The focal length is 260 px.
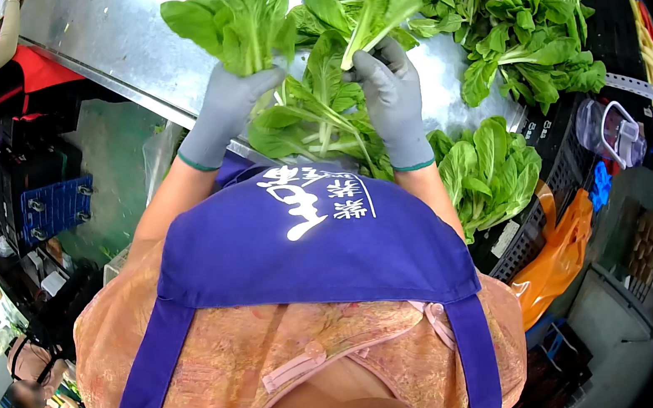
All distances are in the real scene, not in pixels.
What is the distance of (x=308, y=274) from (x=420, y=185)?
8.31 inches

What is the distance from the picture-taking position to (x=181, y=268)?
16.2 centimetres

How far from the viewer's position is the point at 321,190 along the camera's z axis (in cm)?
25.3

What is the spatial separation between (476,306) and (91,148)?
1.987 meters

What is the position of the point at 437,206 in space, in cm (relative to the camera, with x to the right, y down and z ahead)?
(15.0, 0.4, 32.6)

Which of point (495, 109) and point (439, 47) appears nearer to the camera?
point (439, 47)

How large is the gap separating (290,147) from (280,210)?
239mm

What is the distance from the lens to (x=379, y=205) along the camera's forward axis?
235mm

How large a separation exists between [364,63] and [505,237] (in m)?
0.415

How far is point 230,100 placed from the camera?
0.836 ft

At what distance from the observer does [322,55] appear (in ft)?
1.224

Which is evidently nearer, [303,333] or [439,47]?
[303,333]

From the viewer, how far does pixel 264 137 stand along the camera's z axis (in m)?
0.429

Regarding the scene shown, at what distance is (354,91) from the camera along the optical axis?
0.406 m

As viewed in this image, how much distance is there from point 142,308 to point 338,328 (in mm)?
138

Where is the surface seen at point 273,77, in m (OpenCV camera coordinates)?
(-0.060, -0.150, 0.273)

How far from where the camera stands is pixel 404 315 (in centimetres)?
16.0

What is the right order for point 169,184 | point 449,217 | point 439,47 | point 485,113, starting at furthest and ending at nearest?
point 485,113 > point 439,47 > point 449,217 > point 169,184

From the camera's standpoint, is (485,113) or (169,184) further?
(485,113)

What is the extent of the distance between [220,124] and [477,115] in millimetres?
494

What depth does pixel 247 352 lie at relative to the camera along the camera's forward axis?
0.134 m

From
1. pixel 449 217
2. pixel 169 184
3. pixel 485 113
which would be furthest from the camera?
pixel 485 113

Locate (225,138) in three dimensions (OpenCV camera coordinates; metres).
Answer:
(-0.120, -0.078, 0.284)
